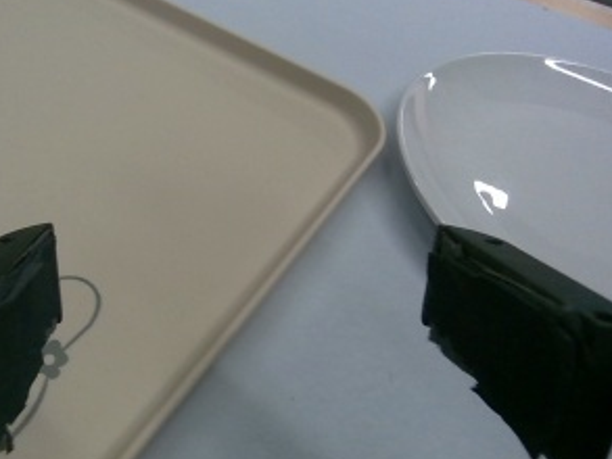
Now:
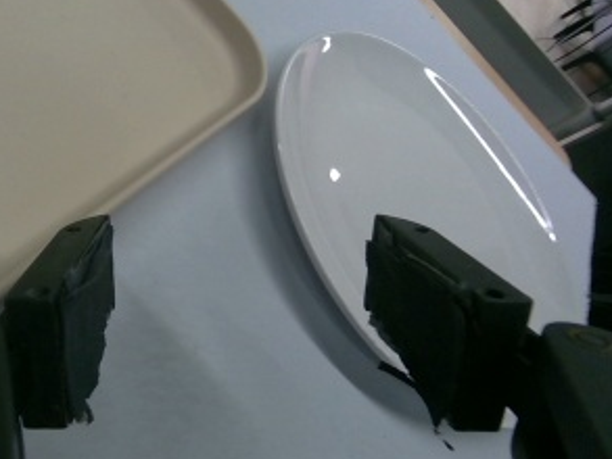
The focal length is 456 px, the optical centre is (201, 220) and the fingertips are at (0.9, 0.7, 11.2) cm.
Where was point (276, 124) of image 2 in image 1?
[406, 163]
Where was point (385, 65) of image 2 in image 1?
[501, 75]
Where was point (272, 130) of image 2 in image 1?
[404, 169]
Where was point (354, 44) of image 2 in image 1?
[461, 69]
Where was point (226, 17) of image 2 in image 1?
[332, 90]
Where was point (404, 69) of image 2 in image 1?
[524, 71]
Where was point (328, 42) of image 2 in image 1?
[433, 77]
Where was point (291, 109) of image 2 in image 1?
[415, 145]
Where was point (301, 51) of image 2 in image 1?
[409, 93]
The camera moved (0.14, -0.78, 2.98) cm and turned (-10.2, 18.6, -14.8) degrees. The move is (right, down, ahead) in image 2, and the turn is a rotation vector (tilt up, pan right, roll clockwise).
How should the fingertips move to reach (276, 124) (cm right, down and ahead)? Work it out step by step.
In image 1: (406, 163)
Lens distortion: small
Corrected for the turn = (406, 163) rotated by (10.2, -18.6, 14.8) degrees = (267, 121)
Shift in x = 267 - 276 = -9 px, too small to triangulate
Depth ≈ 18.2 cm
Right of the camera = (x - centre x) * depth / focal length = (276 - 201) * 18.2 / 456 = 3.0 cm
Down from the camera = (y - centre y) * depth / focal length = (124 - 220) * 18.2 / 456 = -3.8 cm
Offset = (right, down, depth) - fingertips = (3.0, -3.8, 18.2) - (0.9, 0.7, 11.2) = (2.1, -4.5, 7.0) cm
Between the fingers? no
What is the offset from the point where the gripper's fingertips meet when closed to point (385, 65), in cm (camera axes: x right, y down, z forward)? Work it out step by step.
In image 1: (501, 75)
Lens distortion: small, but the point shifts too little to triangulate reliably
Depth ≈ 25.4 cm
Right of the camera = (x - centre x) * depth / focal length = (385 - 201) * 25.4 / 456 = 10.2 cm
Down from the camera = (y - centre y) * depth / focal length = (65 - 220) * 25.4 / 456 = -8.6 cm
Offset = (right, down, depth) - fingertips = (10.2, -8.6, 25.4) - (0.9, 0.7, 11.2) = (9.3, -9.3, 14.2) cm
Between the fingers? no
